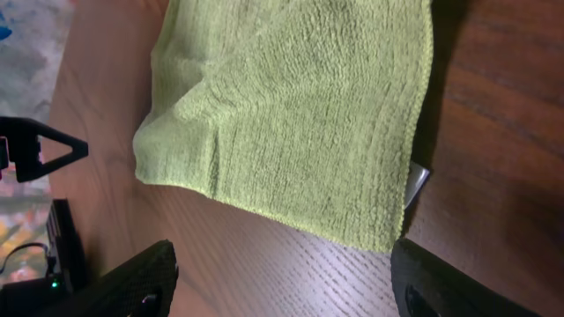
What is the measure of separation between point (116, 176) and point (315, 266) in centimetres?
32.6

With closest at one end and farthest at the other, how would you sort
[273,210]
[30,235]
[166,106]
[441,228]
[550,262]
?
[550,262] → [441,228] → [273,210] → [166,106] → [30,235]

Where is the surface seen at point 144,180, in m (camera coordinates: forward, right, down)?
(0.317, -0.150, 0.025)

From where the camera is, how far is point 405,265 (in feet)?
0.280

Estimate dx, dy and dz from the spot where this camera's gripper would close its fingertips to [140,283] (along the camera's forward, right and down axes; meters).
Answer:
(-0.022, -0.035, -0.002)

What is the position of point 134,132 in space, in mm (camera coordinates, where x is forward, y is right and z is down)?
(360, -183, -31)

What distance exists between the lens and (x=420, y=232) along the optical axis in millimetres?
131

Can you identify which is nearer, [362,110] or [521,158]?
[521,158]

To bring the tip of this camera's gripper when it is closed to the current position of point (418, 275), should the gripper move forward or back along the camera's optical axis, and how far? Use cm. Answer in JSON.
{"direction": "back", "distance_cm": 1.7}

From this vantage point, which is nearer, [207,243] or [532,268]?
[532,268]

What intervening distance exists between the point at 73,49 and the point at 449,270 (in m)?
0.805

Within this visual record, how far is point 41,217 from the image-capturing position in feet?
3.723

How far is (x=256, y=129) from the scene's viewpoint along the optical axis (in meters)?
0.204

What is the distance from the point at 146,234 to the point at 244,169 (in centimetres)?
17.4

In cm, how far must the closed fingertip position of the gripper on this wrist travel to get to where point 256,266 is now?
11.1

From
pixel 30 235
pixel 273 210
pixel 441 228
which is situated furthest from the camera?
pixel 30 235

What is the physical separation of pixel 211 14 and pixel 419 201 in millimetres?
239

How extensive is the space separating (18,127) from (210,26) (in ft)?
0.700

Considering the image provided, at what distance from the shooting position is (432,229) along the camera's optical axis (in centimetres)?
12.8

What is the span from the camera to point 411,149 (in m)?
0.137

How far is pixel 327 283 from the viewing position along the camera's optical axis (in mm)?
160

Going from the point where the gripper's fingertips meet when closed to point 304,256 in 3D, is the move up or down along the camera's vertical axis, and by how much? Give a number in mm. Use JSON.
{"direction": "down", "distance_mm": 25}

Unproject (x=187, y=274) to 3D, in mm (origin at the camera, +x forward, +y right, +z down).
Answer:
(250, -81, 103)

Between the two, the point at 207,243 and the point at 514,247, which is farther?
the point at 207,243

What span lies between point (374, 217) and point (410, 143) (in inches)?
1.55

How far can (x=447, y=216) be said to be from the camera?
0.408 ft

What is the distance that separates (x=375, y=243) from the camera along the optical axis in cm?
13.8
